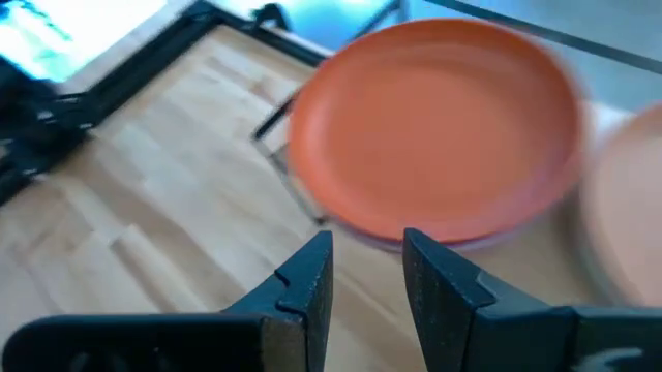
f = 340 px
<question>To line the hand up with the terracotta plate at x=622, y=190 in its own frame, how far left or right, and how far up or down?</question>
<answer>176 millimeters right, 23 millimeters down.</answer>
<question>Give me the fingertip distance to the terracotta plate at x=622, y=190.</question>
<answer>208 millimeters.</answer>
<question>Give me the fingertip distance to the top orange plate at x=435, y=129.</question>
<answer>155 millimeters.</answer>
